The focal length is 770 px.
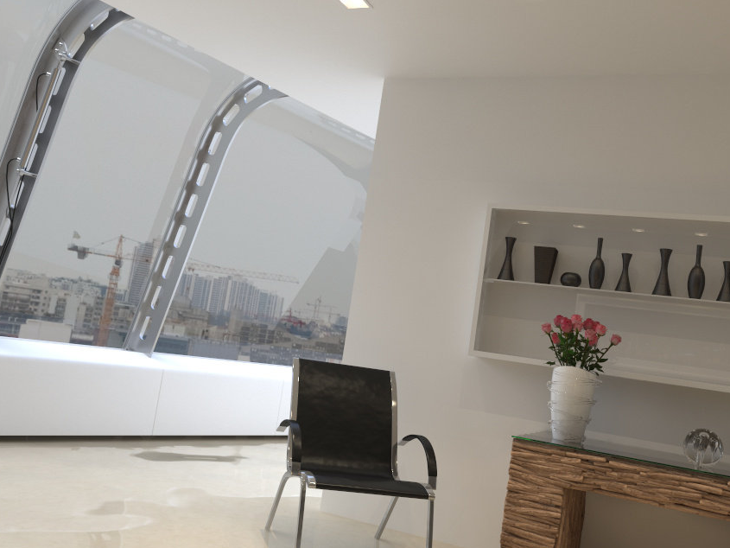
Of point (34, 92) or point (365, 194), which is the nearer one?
point (34, 92)

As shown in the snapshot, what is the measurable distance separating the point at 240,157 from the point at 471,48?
3262 mm

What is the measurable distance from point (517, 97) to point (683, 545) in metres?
2.75

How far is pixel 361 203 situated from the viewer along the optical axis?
8690 millimetres

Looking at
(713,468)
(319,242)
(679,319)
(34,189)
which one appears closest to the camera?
(713,468)

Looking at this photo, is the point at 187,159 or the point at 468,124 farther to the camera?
the point at 187,159

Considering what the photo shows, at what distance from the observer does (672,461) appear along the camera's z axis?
3.66 m

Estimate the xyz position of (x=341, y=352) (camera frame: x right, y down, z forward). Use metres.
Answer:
(-0.28, 0.95, 9.35)

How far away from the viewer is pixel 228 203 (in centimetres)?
730

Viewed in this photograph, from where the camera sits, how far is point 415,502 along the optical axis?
15.4ft

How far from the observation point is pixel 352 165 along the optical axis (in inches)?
324

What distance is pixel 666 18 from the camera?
3.79 m

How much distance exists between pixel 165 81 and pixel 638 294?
13.5ft

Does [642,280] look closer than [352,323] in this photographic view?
Yes

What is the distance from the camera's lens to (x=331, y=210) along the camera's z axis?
8.36 metres

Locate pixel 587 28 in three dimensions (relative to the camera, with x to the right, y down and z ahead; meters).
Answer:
(1.18, -1.30, 4.03)

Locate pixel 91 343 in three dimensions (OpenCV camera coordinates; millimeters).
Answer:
(-2396, 607, 6728)

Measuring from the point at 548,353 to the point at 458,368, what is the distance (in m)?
0.61

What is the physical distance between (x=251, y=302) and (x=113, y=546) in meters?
4.50

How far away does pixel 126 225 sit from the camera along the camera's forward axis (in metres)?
6.57

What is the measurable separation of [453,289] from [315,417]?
1.21 metres

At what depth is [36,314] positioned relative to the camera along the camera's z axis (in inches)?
246

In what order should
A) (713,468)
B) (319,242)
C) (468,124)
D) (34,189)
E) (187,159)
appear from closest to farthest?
(713,468), (468,124), (34,189), (187,159), (319,242)
